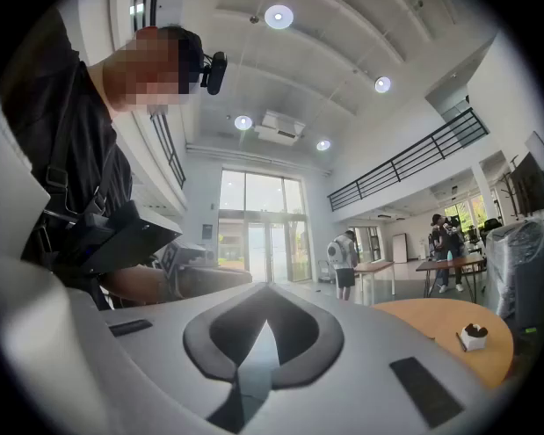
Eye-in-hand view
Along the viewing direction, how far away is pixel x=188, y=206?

4493 mm

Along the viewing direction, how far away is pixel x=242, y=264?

5186 mm

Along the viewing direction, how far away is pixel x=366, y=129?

4673 mm

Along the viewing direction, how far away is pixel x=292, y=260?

5952 mm

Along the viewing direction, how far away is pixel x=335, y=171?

6714 mm

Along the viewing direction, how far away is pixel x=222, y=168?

5559 mm

